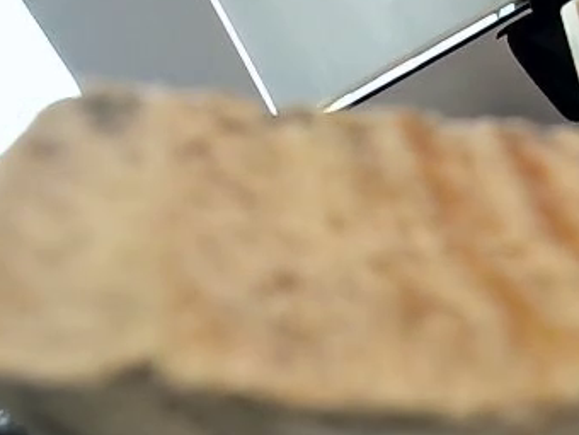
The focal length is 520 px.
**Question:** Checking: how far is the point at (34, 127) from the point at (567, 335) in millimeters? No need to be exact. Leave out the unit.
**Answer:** 50

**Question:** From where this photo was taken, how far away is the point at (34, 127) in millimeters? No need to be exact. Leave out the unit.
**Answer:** 53

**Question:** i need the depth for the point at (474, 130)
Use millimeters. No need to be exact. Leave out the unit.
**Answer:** 49

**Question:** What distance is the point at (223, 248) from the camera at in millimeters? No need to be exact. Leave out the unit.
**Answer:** 45

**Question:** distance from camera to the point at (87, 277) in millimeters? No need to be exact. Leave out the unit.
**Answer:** 44

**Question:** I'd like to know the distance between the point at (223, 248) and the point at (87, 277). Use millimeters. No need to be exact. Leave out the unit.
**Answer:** 11

